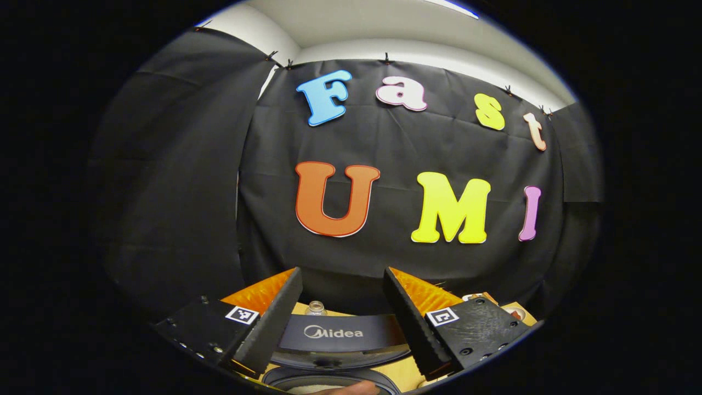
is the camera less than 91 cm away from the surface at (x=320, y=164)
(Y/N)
Y

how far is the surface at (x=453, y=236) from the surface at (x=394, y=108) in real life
Around 60.5 cm

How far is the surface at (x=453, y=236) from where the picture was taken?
Around 55.0 cm

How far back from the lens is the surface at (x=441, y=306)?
Around 8.0 cm

